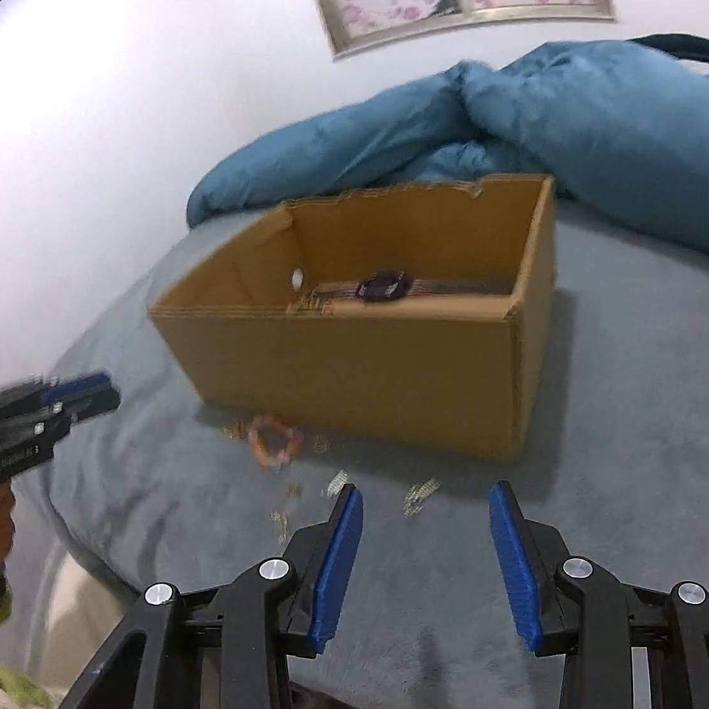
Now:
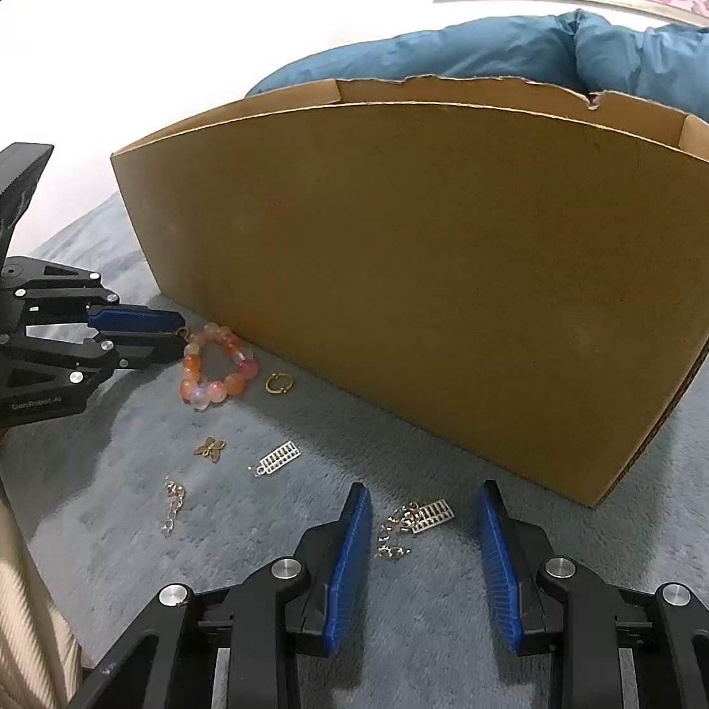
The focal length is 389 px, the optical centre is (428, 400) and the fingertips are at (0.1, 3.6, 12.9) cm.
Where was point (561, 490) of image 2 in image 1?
[501, 458]
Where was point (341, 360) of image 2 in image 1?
[355, 420]
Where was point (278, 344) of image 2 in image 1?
[311, 417]
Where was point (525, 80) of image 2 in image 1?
[424, 184]
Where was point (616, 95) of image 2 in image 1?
[491, 180]
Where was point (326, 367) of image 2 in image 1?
[347, 426]
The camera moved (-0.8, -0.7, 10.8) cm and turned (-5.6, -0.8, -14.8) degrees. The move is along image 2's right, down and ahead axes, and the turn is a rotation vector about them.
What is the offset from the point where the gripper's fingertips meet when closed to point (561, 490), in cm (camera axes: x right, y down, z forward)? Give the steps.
Same point in image 1: (501, 458)
Lens distortion: too large to triangulate
Depth by eye ≈ 11.9 cm
Right of the camera ≈ 4.3 cm
Down from the camera ≈ 2.9 cm
From the fingertips = (right, down, depth) - fingertips = (4.3, 2.9, 11.9) - (0.1, 3.6, 12.9) = (4.2, -0.7, -1.0) cm
Would the fingertips close on that exact spot? maybe
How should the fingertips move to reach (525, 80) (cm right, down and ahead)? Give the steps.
Same point in image 1: (424, 184)
Lens distortion: too large to triangulate
Depth by eye ≈ 19.1 cm
Right of the camera ≈ 6.6 cm
Down from the camera ≈ -21.7 cm
From the fingertips = (right, down, depth) - fingertips = (6.6, -21.7, 19.1) - (0.1, 3.6, 12.9) = (6.5, -25.3, 6.2) cm
Would the fingertips close on that exact spot? no
